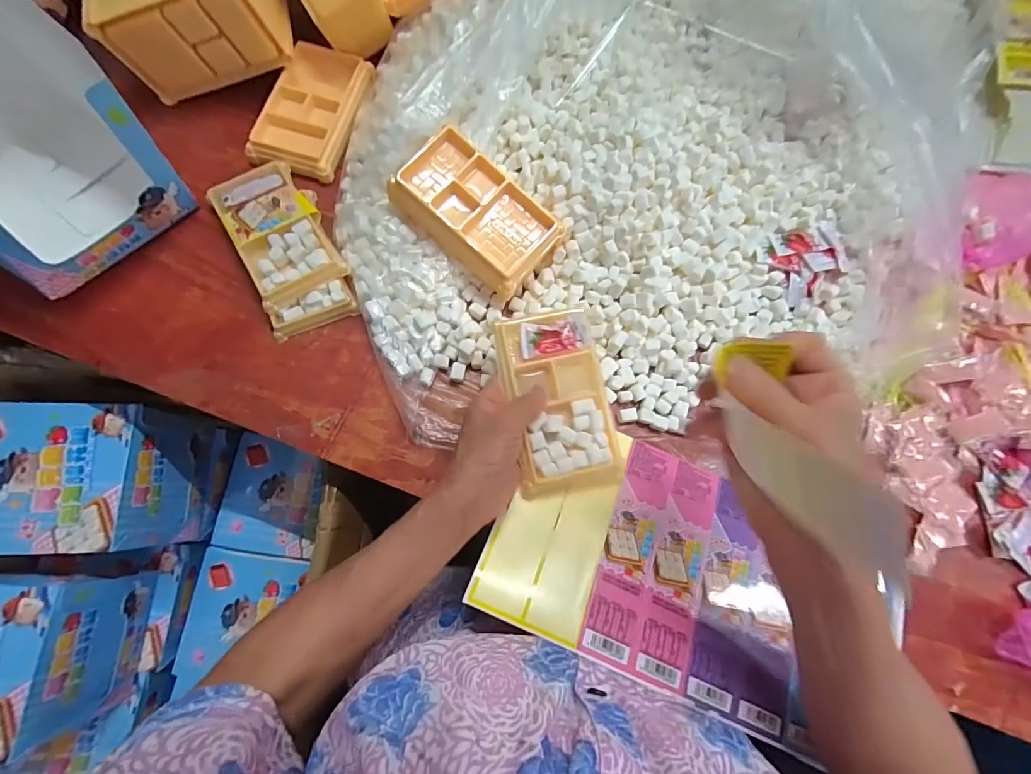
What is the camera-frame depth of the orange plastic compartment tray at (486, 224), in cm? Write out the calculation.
Opposite edges: (412, 157), (536, 268)
Real span across the line of sight ~ 14.7 cm
Span in pixels = sqrt((536 - 412)**2 + (268 - 157)**2) = 166 px
Focal length ~ 450 px
Distance from the camera = focal length * real span / span in pixels = 450 * 14.7 / 166 = 39.8 cm
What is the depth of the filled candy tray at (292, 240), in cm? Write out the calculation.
Opposite edges: (250, 169), (325, 325)
Real span across the line of sight ~ 15.3 cm
Span in pixels = sqrt((325 - 250)**2 + (325 - 169)**2) = 173 px
Distance from the camera = focal length * real span / span in pixels = 450 * 15.3 / 173 = 39.8 cm
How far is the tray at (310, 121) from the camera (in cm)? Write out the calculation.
Opposite edges: (345, 53), (297, 174)
Real span across the line of sight ~ 12.9 cm
Span in pixels = sqrt((345 - 297)**2 + (174 - 53)**2) = 130 px
Distance from the camera = focal length * real span / span in pixels = 450 * 12.9 / 130 = 44.7 cm
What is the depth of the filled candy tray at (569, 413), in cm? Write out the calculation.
Opposite edges: (539, 314), (575, 489)
Real span across the line of sight ~ 14.3 cm
Span in pixels = sqrt((575 - 539)**2 + (489 - 314)**2) = 179 px
Distance from the camera = focal length * real span / span in pixels = 450 * 14.3 / 179 = 35.9 cm
